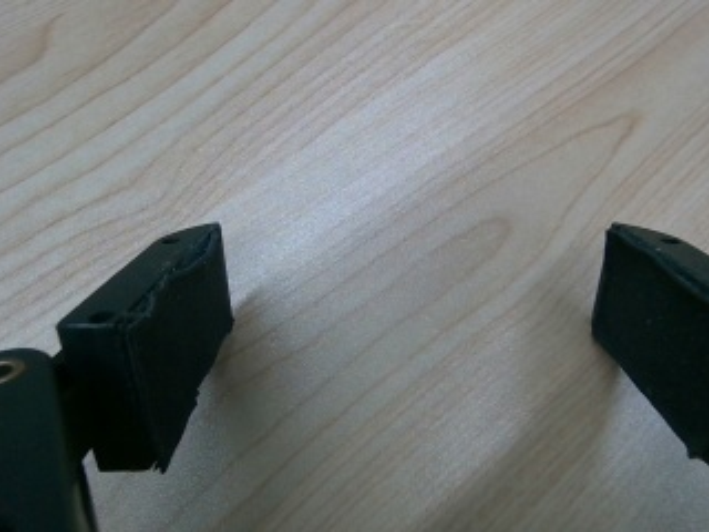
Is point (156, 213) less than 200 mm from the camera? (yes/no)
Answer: yes
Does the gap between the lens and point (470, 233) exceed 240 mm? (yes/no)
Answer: no
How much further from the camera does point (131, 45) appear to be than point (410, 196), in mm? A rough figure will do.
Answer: by 23 mm
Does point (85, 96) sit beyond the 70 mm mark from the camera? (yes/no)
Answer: yes
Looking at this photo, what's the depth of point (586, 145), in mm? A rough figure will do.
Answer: About 120 mm from the camera.
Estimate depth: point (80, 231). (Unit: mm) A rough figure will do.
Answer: 116 mm from the camera.
